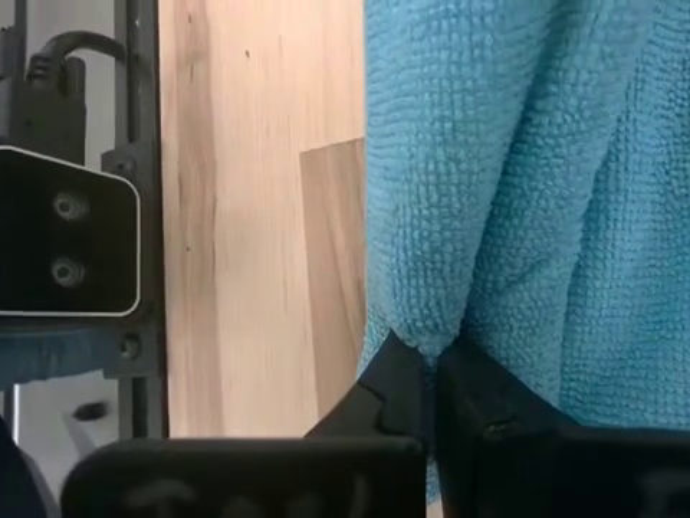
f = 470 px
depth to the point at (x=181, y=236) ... 140 mm
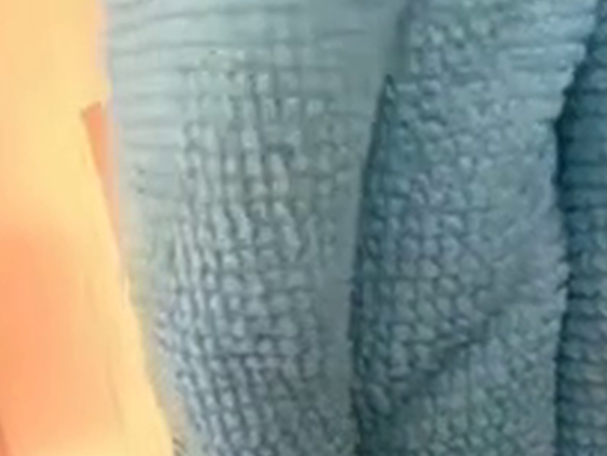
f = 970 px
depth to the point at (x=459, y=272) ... 92 mm
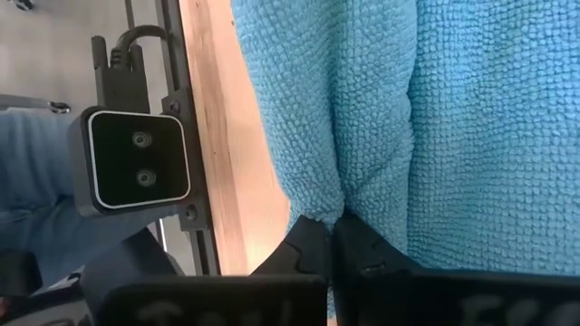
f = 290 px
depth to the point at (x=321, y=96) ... 88 mm
